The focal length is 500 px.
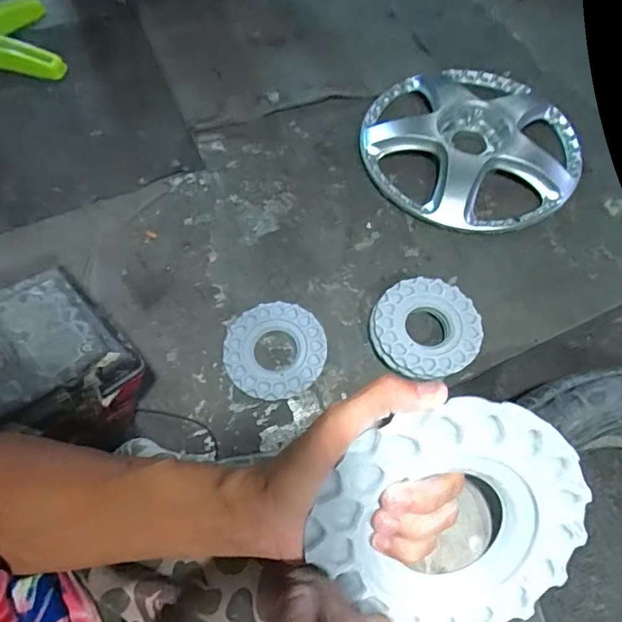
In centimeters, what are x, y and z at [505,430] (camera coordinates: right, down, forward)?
(10.6, 6.5, 27.1)

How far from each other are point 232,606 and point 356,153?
0.875 m

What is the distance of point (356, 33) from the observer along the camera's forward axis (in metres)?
1.208

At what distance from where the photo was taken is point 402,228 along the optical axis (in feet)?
3.059

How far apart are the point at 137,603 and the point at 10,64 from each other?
51.72 inches

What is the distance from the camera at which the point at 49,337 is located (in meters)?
0.598

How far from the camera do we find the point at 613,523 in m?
0.691

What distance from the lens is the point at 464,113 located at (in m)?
1.016

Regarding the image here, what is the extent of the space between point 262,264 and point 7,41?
0.873m

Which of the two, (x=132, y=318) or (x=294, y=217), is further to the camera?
(x=294, y=217)

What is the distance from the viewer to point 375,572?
0.290 m

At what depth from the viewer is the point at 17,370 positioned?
56.8 centimetres

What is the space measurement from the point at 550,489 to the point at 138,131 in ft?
3.565

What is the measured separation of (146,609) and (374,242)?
28.42 inches

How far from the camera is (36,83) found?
1182 mm

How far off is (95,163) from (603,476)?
117.9 cm

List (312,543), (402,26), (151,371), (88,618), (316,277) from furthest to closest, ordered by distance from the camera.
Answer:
(402,26) > (316,277) > (151,371) > (88,618) > (312,543)

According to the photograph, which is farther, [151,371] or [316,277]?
[316,277]

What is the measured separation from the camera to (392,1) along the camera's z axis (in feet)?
3.940

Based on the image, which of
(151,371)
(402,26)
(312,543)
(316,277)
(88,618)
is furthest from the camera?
(402,26)

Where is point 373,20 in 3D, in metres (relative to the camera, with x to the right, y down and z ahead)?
(0.152, -0.712, 1.213)

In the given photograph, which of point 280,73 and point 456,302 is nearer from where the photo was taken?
point 456,302

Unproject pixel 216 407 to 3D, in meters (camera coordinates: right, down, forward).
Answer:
(-0.150, 0.153, 0.784)
